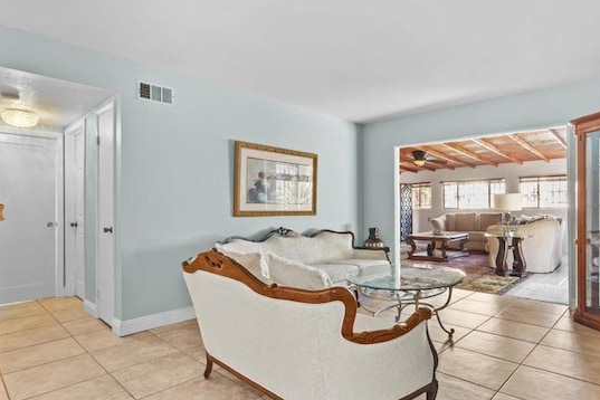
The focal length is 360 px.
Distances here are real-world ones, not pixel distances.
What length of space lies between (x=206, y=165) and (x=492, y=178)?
8.19 metres

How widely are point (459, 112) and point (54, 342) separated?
5055 mm

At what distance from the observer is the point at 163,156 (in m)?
3.56

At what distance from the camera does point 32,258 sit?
4589mm

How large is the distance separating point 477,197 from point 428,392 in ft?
29.1

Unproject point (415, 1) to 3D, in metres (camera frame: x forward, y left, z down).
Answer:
(2.34, -0.76, -1.29)

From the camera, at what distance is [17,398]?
2253 millimetres

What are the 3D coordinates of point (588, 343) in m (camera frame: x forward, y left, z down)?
(2.80, -2.38, 1.19)

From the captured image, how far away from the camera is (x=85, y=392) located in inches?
90.4

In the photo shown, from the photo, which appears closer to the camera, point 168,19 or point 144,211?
point 168,19

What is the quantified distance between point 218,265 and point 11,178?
380 cm

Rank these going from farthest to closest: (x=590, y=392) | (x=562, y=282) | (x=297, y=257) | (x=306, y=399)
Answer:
1. (x=562, y=282)
2. (x=297, y=257)
3. (x=590, y=392)
4. (x=306, y=399)

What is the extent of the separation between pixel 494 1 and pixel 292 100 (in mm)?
2593

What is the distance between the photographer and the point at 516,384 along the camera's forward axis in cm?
217

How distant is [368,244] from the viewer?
515 cm

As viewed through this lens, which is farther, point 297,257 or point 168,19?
point 297,257

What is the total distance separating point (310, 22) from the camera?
2.63 meters

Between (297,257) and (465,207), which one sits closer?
(297,257)

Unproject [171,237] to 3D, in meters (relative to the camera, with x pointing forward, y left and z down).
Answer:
(3.60, 1.26, 0.37)

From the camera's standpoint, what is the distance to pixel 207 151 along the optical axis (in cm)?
388

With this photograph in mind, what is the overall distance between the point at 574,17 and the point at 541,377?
2.49 meters

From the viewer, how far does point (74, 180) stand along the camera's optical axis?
15.4ft

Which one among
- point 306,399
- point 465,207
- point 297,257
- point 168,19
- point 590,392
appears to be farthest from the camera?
point 465,207
